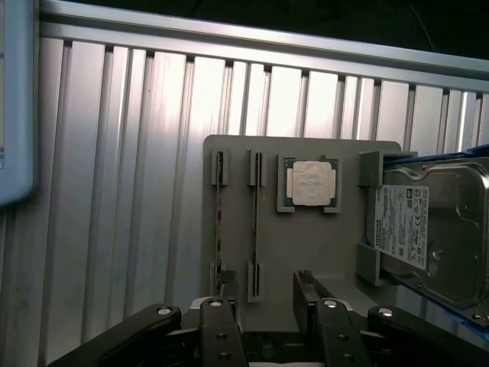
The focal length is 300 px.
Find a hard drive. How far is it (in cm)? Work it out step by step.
Location: (452, 275)
Opposite edges: (434, 161), (434, 300)
Size in pixels = 300 - 161 = 139 px
Actual size ≈ 9.8 cm
Distance from the camera = focal length × actual size / size in pixels = 300 × 9.8 / 139 = 21.2 cm
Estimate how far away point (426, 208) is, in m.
0.22
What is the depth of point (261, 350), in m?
0.25
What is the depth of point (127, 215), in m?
0.30
